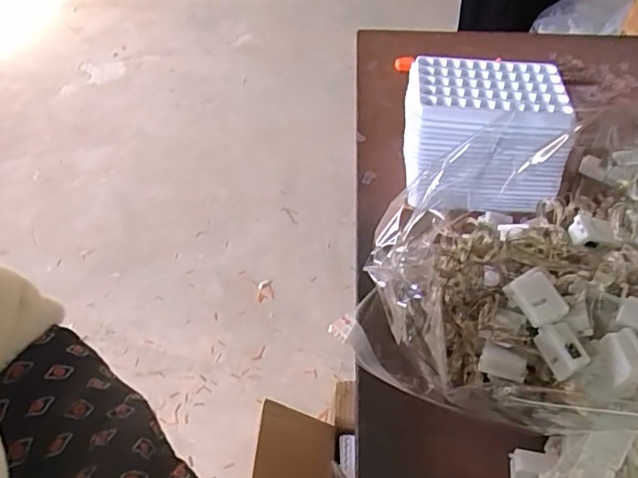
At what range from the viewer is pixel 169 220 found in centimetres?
156.2

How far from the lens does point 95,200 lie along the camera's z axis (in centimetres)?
160.1

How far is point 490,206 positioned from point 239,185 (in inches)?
50.11

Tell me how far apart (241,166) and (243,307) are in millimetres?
574

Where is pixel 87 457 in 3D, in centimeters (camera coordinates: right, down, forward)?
(-10.4, 9.8, 25.0)

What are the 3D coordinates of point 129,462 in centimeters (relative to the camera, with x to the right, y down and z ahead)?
(-8.4, 9.9, 24.7)

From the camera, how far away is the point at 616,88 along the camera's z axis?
2.136 ft

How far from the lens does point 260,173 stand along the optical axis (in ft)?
5.605

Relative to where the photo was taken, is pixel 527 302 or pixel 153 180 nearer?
pixel 527 302

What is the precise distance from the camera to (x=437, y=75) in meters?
0.469

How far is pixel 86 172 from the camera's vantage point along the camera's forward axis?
1.684 meters

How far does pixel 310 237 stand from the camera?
1505 millimetres

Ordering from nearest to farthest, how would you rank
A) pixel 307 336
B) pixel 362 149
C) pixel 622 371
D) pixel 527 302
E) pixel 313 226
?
pixel 622 371 < pixel 527 302 < pixel 362 149 < pixel 307 336 < pixel 313 226

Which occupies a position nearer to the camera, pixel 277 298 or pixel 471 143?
pixel 471 143

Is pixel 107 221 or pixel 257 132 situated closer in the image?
pixel 107 221

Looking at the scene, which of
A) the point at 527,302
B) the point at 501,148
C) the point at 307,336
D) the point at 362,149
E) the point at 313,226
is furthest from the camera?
the point at 313,226

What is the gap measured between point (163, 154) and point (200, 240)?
404 mm

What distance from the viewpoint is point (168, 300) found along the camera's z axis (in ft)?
4.470

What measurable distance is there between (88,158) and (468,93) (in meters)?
1.545

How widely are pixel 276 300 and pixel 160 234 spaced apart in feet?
1.344

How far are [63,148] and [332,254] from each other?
3.178 feet

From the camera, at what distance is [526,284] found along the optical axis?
1.041 ft

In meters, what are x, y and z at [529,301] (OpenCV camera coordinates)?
(0.124, 0.037, 0.319)
